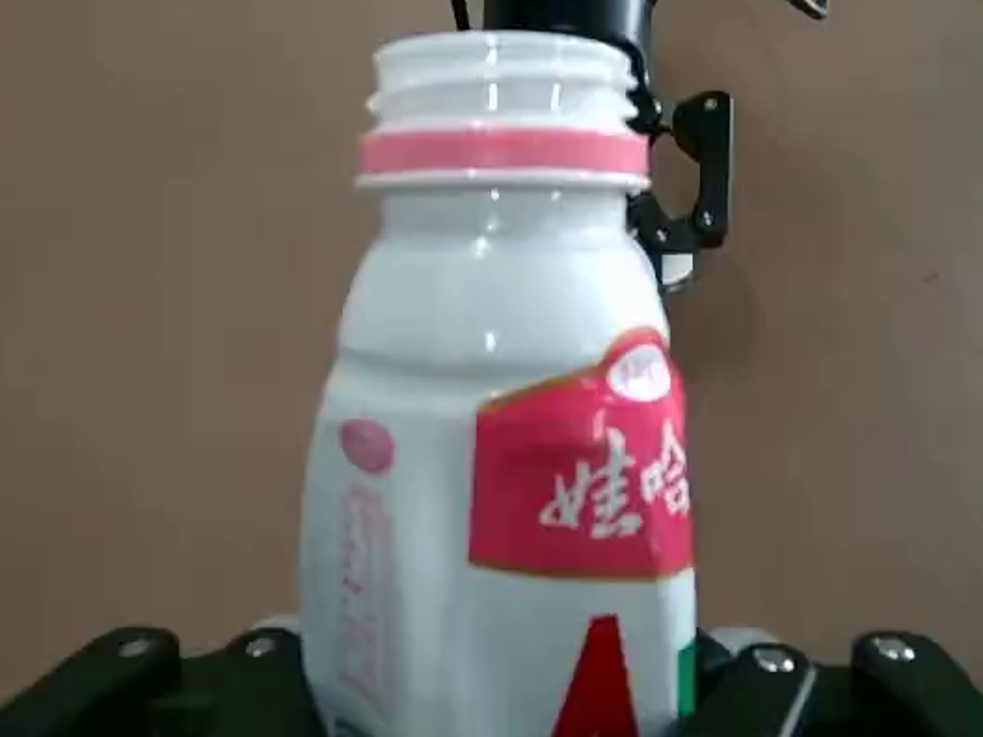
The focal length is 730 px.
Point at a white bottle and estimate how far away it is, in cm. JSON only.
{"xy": [499, 594], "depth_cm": 8.4}
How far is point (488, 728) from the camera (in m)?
0.085
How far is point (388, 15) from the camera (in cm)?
50.4
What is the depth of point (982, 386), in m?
0.310
